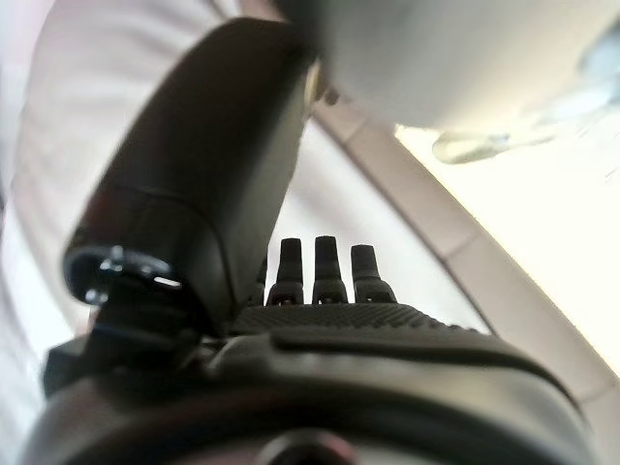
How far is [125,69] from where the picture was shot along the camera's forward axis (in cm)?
40.7

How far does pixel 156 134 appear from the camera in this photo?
0.185 ft

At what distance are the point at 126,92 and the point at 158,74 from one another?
0.176 ft

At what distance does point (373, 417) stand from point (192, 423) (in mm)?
28

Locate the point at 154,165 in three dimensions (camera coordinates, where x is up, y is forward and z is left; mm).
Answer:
(12, 54, 24)

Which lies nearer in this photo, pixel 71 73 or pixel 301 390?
pixel 301 390

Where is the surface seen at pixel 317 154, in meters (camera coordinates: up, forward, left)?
(0.101, 0.387, -0.041)

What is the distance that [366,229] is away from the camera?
0.364 metres

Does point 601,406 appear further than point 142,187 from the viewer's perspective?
Yes

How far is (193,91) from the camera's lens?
61mm

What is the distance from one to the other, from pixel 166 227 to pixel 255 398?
3.2 cm

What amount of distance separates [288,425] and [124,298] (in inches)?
1.40

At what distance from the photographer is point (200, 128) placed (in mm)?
57

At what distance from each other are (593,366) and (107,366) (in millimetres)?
521

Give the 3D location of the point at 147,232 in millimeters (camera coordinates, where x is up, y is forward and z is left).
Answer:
(0, 49, 23)

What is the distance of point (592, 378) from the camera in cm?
34.8

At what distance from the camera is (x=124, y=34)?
41.4 centimetres

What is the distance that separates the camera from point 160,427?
45mm

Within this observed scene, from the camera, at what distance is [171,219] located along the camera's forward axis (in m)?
0.050

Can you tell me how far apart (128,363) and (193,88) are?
0.055 meters

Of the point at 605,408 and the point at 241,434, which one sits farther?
the point at 605,408
